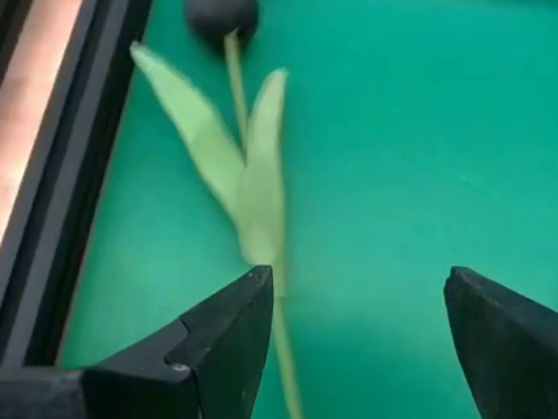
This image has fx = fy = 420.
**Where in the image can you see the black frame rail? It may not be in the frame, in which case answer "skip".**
column 58, row 168

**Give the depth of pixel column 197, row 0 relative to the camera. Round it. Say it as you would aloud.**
Nineteen centimetres

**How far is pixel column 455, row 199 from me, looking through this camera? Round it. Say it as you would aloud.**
Eighteen centimetres

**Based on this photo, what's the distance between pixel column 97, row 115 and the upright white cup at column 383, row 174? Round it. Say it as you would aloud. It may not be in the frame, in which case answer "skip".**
skip

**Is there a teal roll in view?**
Nope

